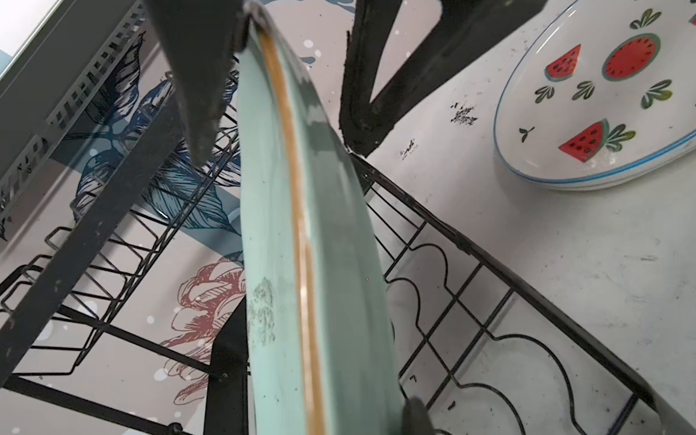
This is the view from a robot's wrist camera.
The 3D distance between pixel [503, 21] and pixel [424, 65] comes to 2 cm.
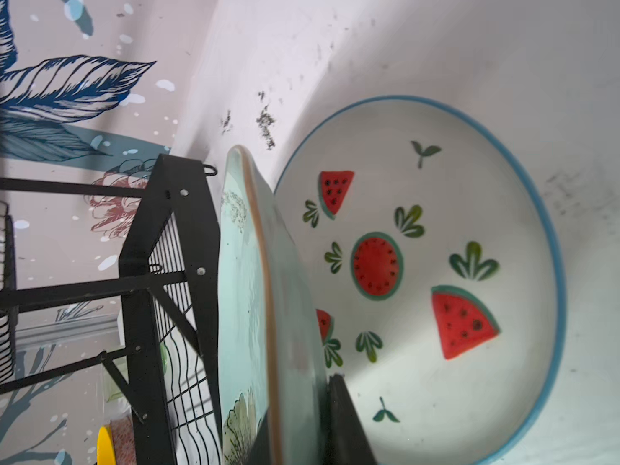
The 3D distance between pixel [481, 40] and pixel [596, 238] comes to 11 cm.
